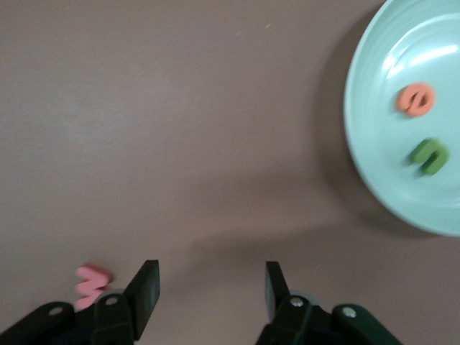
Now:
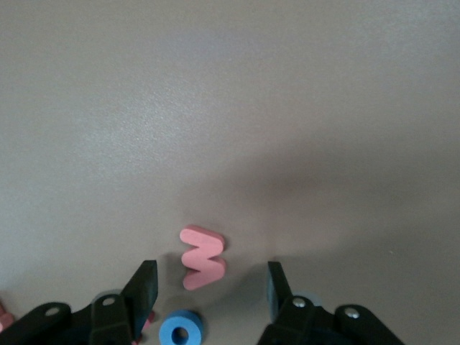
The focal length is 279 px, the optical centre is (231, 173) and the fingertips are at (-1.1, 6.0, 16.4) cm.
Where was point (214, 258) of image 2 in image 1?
[101, 288]
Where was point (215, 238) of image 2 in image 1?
[103, 274]
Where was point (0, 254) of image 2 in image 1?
out of view
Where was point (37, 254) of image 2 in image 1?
out of view
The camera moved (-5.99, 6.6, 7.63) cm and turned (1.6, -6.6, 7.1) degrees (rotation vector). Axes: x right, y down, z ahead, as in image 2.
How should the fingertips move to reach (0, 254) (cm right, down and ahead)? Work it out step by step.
Same point in image 1: out of view, so can't triangulate
Depth by eye ≈ 17.4 cm
Right of the camera ≈ -14.6 cm
Down from the camera ≈ 5.1 cm
From the fingertips = (right, down, depth) - fingertips = (-14.6, 5.1, 17.4) - (-1.1, 6.0, 16.4) = (-13.5, -0.9, 1.0) cm
Between the fingers? no
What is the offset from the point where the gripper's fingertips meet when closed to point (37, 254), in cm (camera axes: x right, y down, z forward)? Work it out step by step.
Same point in image 1: out of view, so can't triangulate
Depth by eye ≈ 17.2 cm
Right of the camera ≈ -12.1 cm
Down from the camera ≈ 5.1 cm
From the fingertips = (right, down, depth) - fingertips = (-12.1, 5.1, 17.2) - (-1.1, 6.0, 16.4) = (-11.0, -0.9, 0.8) cm
Between the fingers? no
